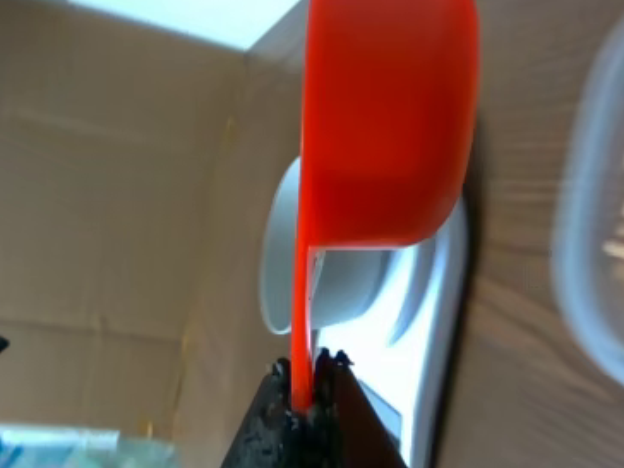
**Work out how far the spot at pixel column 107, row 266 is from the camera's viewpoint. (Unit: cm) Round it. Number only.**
108

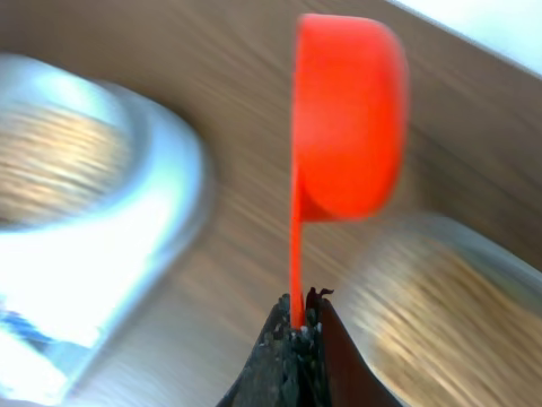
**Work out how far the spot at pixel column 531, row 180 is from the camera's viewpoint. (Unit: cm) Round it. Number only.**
31

